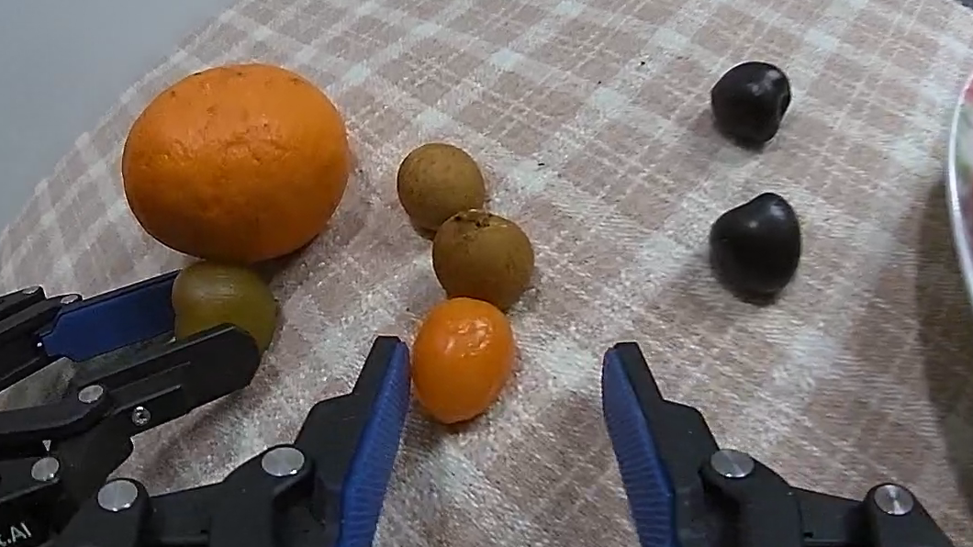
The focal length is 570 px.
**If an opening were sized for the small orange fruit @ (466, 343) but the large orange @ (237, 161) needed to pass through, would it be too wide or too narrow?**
Too narrow

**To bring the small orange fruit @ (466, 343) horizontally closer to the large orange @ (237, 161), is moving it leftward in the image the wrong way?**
No

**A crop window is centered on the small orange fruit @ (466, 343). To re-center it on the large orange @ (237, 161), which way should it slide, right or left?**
Left

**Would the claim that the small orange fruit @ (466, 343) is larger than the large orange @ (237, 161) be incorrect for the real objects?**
Yes

